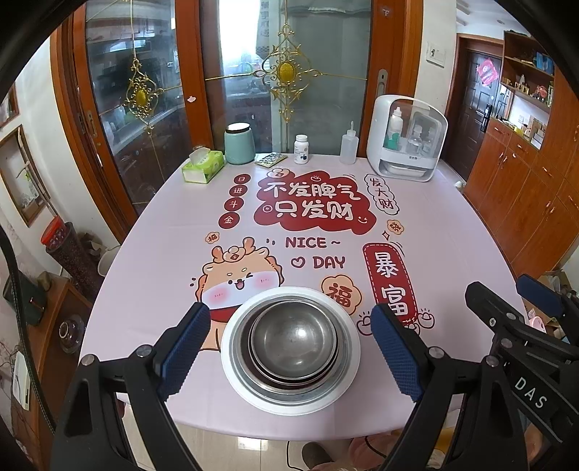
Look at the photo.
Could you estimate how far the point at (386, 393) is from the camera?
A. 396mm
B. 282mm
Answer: B.
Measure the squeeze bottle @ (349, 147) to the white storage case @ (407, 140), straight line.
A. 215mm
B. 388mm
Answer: A.
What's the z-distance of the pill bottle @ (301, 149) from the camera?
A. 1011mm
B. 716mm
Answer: B.
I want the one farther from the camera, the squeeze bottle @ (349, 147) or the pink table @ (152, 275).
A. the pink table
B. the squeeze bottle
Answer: B.
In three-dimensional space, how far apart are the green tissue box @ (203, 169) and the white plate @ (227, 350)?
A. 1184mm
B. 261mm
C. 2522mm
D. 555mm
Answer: D.
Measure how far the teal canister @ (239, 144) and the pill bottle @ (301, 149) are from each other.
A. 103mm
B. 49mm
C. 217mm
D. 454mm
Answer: C.
